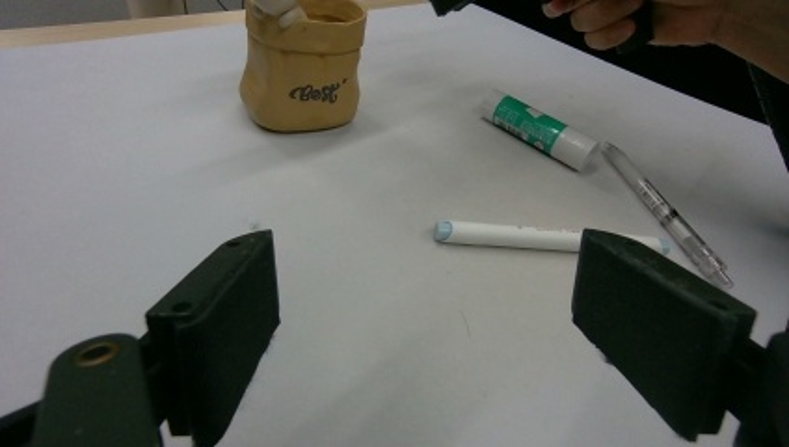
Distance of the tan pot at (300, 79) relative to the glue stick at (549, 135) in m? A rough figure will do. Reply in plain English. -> 0.19 meters
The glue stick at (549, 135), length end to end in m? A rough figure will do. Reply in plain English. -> Looks like 0.09 meters.
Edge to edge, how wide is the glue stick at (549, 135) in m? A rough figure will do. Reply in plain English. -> Around 0.03 meters, I'd say.
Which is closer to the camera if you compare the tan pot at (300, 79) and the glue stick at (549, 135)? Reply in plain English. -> The tan pot.
